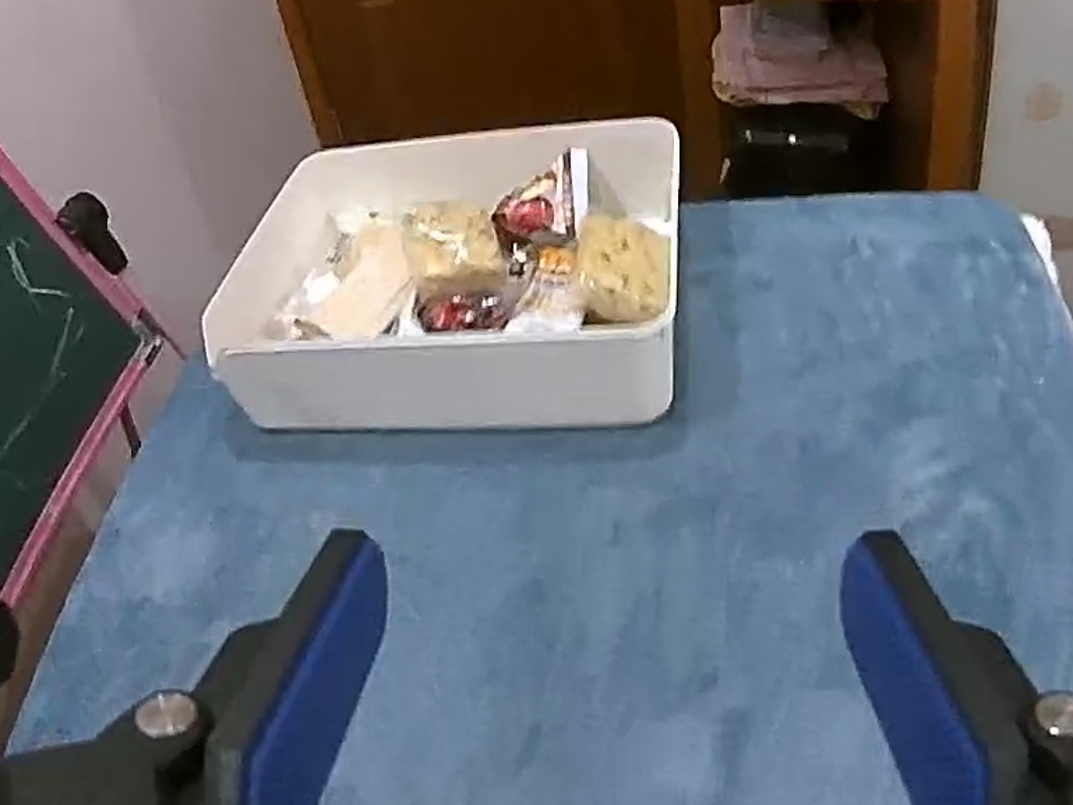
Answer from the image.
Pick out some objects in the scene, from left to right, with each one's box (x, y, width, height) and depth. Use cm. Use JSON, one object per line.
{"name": "white plastic bin", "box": [202, 117, 478, 313], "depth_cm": 49.8}
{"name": "snack package", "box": [271, 216, 142, 124], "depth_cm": 60.8}
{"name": "snack package", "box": [402, 202, 107, 92], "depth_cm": 58.6}
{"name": "snack package", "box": [414, 278, 104, 57], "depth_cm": 56.6}
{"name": "snack package", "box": [493, 148, 96, 123], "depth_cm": 62.4}
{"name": "snack package", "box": [507, 243, 80, 90], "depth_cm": 53.8}
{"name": "snack package", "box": [576, 211, 95, 113], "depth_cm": 53.7}
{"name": "folded pink cloth", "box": [712, 4, 177, 102], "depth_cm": 130.7}

